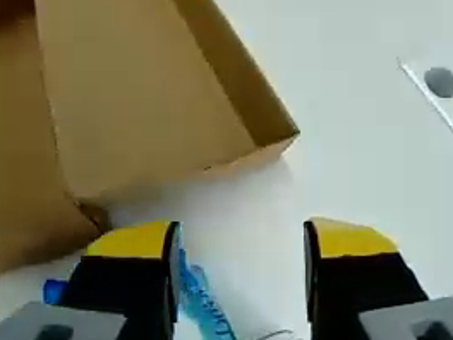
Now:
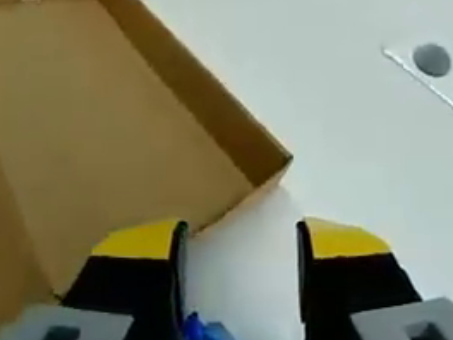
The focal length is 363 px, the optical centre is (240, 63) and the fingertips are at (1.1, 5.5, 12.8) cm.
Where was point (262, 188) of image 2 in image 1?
[264, 150]
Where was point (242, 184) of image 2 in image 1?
[247, 143]
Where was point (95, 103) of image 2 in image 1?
[136, 48]
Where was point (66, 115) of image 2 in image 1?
[110, 52]
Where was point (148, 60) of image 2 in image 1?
[188, 24]
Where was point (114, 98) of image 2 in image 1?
[153, 48]
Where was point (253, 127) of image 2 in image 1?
[270, 99]
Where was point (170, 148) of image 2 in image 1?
[192, 103]
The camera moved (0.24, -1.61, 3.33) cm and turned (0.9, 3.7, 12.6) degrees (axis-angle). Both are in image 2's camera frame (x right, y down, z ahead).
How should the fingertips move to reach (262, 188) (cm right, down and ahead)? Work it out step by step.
Same point in image 1: (264, 150)
Lens distortion: too large to triangulate
Depth ~ 20.9 cm
Right of the camera ~ 1.4 cm
Down from the camera ~ 7.5 cm
From the fingertips = (right, down, depth) - fingertips = (1.4, 7.5, 20.9) - (1.1, 5.5, 12.8) = (0.3, 2.0, 8.1) cm
Between the fingers? no
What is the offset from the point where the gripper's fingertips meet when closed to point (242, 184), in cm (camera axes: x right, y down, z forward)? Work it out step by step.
Same point in image 1: (247, 143)
Lens distortion: too large to triangulate
Depth ~ 24.1 cm
Right of the camera ~ 0.2 cm
Down from the camera ~ 8.3 cm
From the fingertips = (right, down, depth) - fingertips = (0.2, 8.3, 24.1) - (1.1, 5.5, 12.8) = (-0.9, 2.8, 11.3) cm
Between the fingers? no
